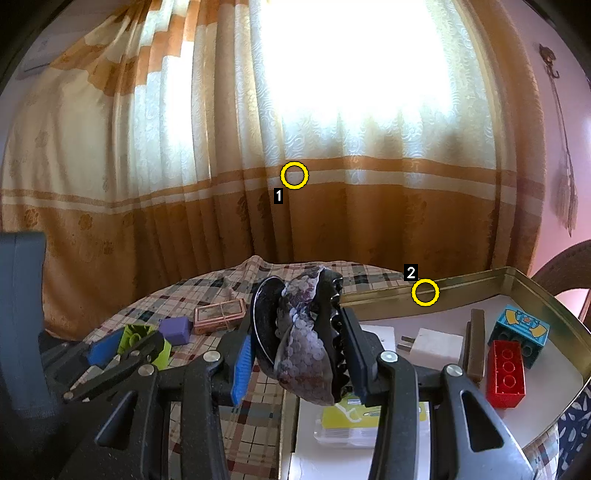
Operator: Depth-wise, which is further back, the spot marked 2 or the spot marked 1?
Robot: spot marked 1
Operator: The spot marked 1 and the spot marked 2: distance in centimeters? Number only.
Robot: 42.8
